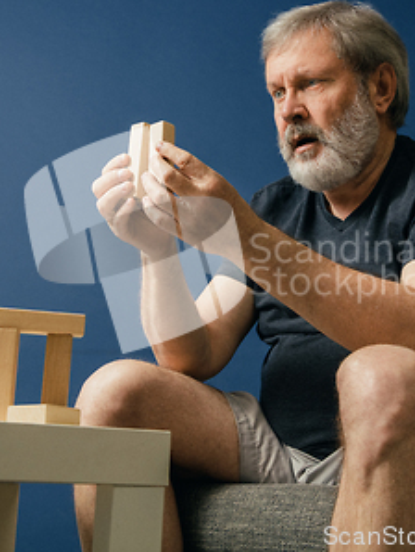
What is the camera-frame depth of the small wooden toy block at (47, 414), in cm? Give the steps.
Edge pixels: (6, 413), (80, 415)
True span across the line of sight ≈ 6.7 cm
Span in the image = √((80 − 6)² + (415 − 413)²) = 74 px
Focal length ≈ 730 px
Distance = focal length × true span ÷ span in the image = 730 × 6.7 ÷ 74 = 66.1 cm
